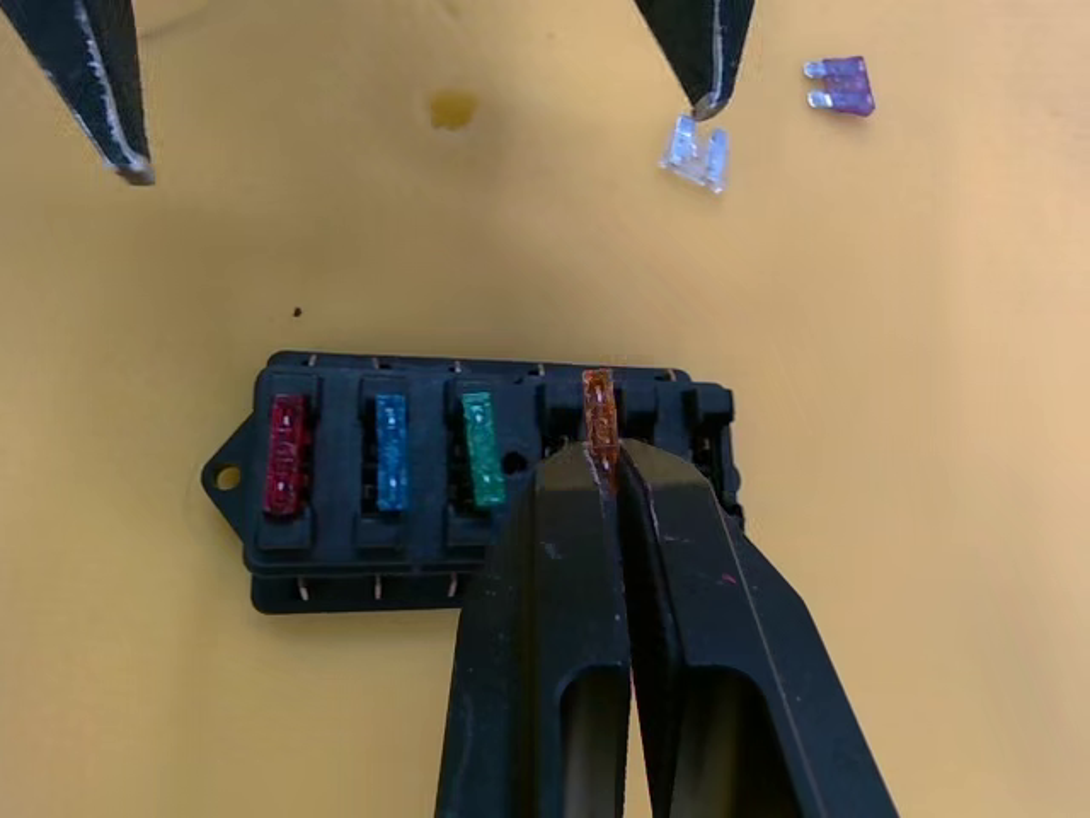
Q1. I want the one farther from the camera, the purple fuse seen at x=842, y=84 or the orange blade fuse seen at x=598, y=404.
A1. The purple fuse

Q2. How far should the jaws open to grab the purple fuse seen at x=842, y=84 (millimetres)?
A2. 19 mm

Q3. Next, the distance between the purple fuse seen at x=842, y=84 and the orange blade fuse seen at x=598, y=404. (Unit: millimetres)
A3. 152 mm

